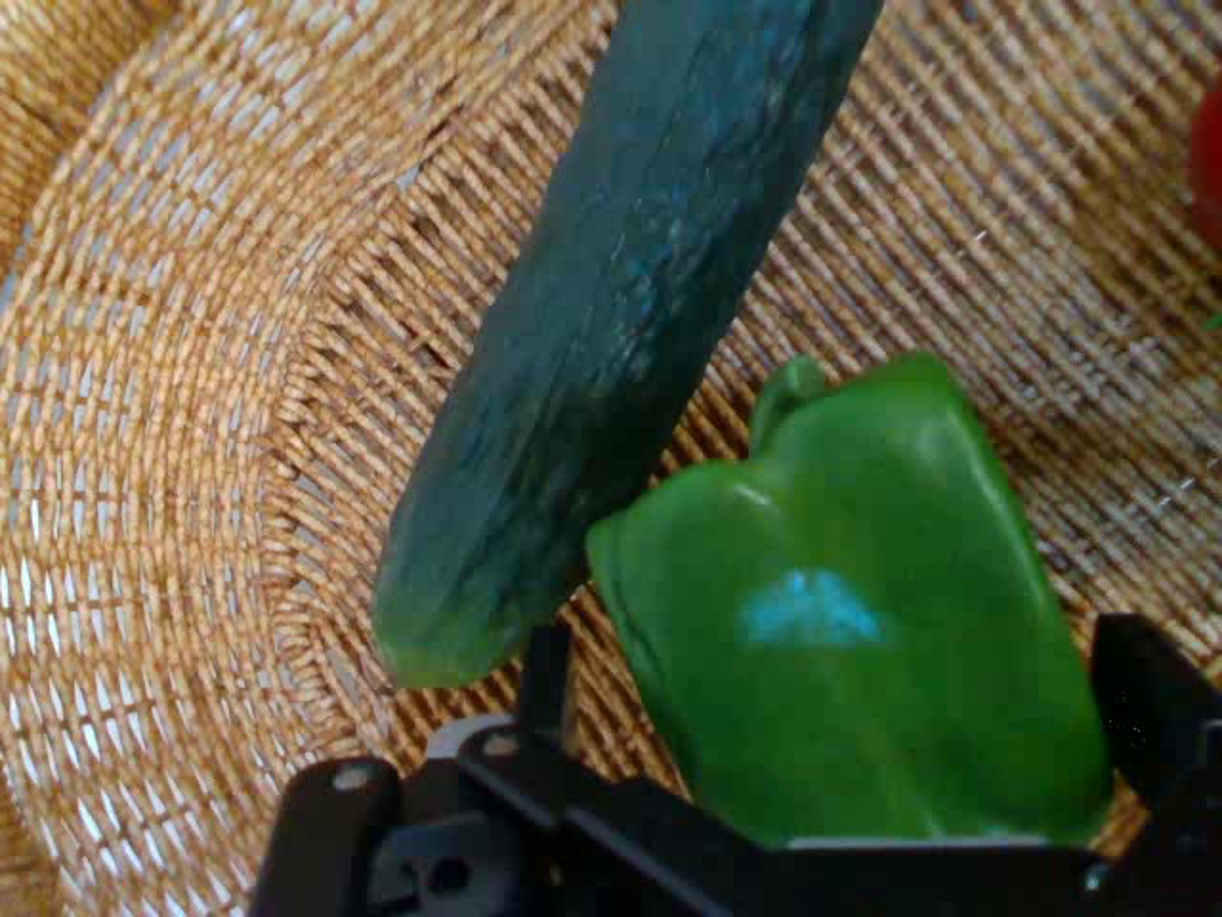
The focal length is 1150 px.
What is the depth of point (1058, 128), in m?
0.213
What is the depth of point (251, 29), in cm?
22.6
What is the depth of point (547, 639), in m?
0.169
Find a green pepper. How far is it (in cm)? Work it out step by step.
Pixel: (854, 660)
Opposite edges: (652, 716), (1040, 560)
Size in the image = sqrt((1040 - 652)^2 + (716 - 560)^2) = 418 px
Actual size ≈ 6.0 cm
Distance from the camera = focal length * actual size / size in the image = 1150 * 6.0 / 418 = 16.5 cm
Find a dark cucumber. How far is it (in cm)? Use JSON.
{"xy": [715, 96], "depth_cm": 17.7}
